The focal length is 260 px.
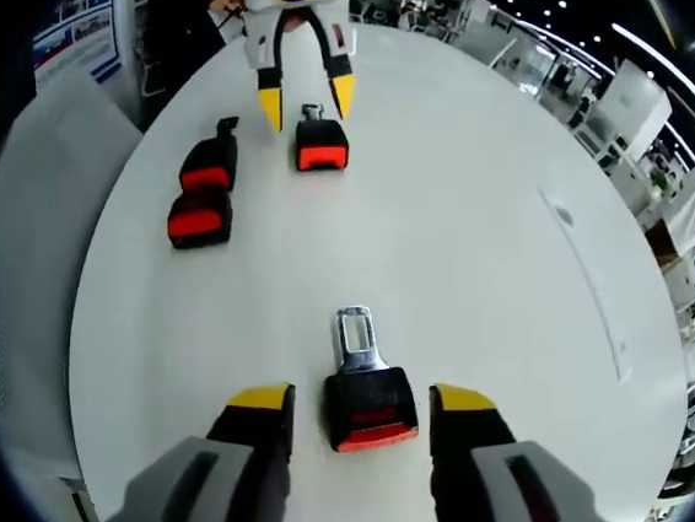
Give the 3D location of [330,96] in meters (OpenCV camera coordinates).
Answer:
(-0.026, -0.256, 0.345)

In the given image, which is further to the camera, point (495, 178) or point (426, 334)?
point (495, 178)

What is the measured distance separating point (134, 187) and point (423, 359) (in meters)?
0.339

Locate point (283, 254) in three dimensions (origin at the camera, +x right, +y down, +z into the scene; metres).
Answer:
(-0.049, -0.005, 0.192)

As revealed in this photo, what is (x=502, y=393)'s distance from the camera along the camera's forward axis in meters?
0.152

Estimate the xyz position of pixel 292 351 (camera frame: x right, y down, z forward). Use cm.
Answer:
(-3.5, 5.8, 15.6)

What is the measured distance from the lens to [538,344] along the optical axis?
17.6 cm

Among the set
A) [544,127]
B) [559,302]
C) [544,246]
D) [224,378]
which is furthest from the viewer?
[544,127]

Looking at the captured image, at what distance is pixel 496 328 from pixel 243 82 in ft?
1.728

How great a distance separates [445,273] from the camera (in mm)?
201

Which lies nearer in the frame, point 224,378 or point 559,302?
point 224,378

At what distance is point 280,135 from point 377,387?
0.276m

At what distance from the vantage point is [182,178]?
185 mm

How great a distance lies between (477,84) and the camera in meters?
0.563

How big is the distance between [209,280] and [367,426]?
14.6 cm

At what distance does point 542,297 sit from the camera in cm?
20.1

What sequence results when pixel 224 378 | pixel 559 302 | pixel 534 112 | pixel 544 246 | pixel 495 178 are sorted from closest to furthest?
pixel 224 378
pixel 559 302
pixel 544 246
pixel 495 178
pixel 534 112

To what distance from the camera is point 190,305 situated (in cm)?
16.2

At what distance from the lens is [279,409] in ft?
0.261

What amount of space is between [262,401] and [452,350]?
13.7 centimetres

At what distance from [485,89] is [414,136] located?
1.718 ft

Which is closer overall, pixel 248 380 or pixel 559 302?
pixel 248 380

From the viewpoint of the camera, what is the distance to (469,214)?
24.1 centimetres
